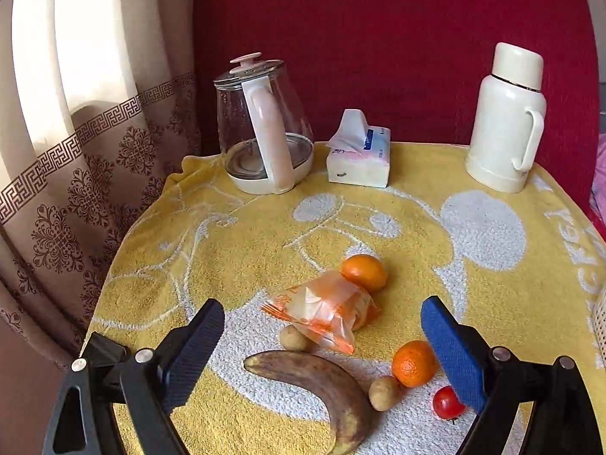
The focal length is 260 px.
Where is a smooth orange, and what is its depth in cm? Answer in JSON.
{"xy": [413, 364], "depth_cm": 16.9}
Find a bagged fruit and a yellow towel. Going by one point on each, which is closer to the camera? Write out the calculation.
Bagged fruit: pixel (328, 306), depth ≈ 19.3 cm
Yellow towel: pixel (518, 266), depth ≈ 25.5 cm
Depths: 19.3 < 25.5
Closer to the camera: bagged fruit
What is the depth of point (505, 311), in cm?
21.7
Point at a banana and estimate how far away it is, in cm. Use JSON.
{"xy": [347, 403], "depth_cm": 15.9}
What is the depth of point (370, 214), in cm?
33.6
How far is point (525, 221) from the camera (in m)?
0.30
